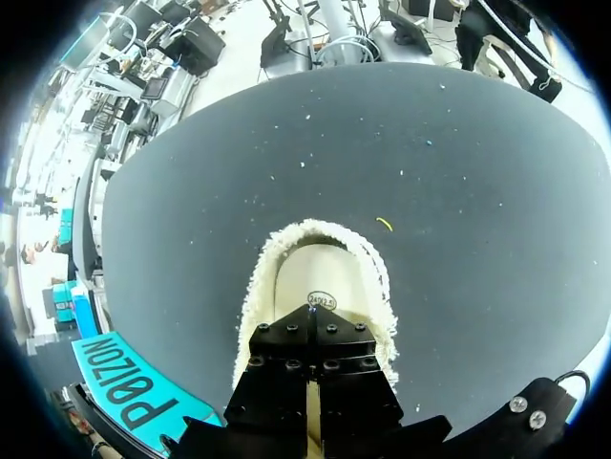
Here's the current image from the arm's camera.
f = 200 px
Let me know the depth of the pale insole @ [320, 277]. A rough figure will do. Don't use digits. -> Ninety-seven millimetres
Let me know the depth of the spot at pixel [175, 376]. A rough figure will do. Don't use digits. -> One hundred ninety-five millimetres
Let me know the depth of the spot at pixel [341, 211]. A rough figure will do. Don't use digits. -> One hundred thirty-five millimetres
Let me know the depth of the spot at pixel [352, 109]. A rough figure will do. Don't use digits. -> One hundred thirty-four millimetres
